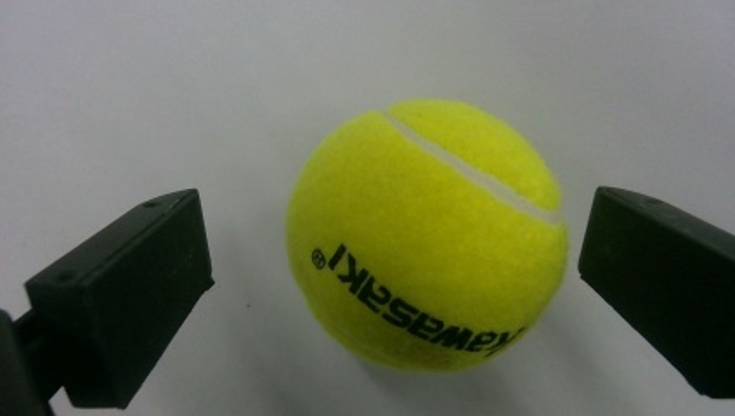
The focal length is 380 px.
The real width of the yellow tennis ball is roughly 5.9 centimetres.
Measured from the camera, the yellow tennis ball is 6.5 centimetres away.
